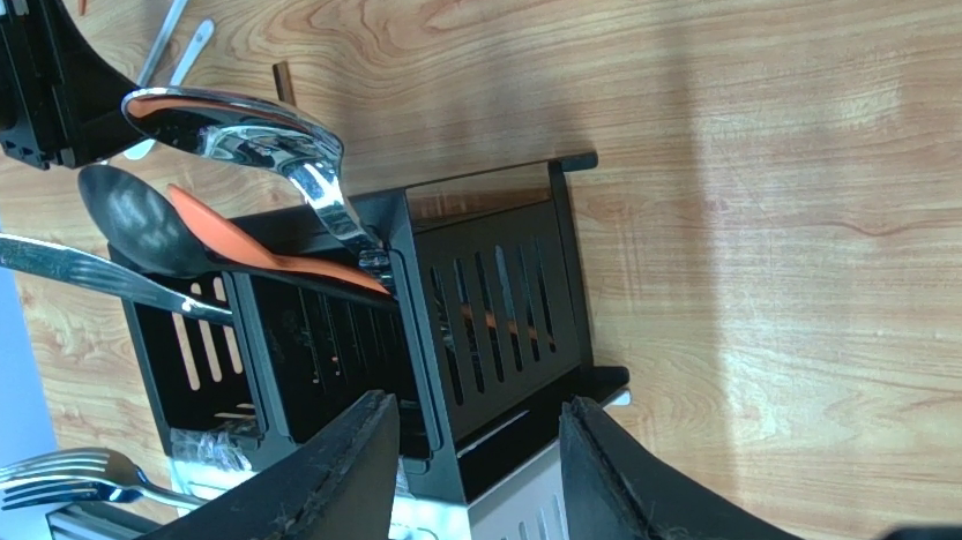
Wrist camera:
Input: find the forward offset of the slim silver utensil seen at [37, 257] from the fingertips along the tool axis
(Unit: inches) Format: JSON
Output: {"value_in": 5.3}
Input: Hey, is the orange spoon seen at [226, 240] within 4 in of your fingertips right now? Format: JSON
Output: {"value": false}
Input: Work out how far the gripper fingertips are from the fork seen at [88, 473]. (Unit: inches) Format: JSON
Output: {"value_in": 10.0}
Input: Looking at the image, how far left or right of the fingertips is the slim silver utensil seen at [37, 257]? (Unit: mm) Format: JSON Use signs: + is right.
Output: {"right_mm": -185}
